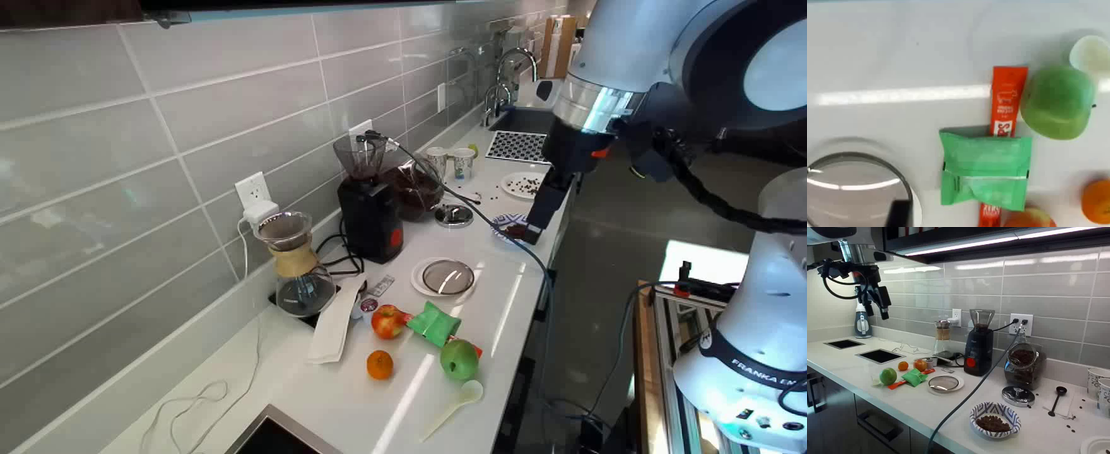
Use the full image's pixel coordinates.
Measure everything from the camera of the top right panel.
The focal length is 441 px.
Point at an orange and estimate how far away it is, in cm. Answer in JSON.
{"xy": [1103, 202], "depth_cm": 52.2}
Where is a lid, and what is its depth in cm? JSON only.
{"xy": [853, 198], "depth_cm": 52.7}
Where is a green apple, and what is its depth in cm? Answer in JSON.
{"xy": [1057, 101], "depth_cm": 43.6}
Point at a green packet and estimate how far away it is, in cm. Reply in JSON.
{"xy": [985, 168], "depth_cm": 50.2}
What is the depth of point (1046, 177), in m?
0.532
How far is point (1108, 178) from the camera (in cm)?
53.8
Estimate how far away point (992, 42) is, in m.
0.439
